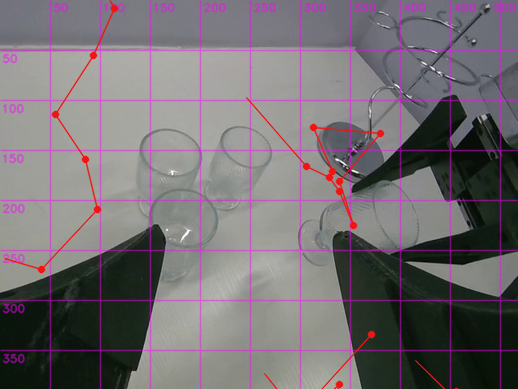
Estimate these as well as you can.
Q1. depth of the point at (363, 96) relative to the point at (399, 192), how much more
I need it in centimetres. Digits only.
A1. 49.1

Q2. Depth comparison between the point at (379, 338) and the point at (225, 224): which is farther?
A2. point at (225, 224)

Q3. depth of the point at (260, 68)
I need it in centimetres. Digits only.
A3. 69.9

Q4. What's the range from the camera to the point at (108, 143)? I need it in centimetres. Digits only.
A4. 45.8

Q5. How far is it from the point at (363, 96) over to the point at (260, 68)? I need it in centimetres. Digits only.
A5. 28.3

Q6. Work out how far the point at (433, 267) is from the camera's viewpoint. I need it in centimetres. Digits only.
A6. 56.6

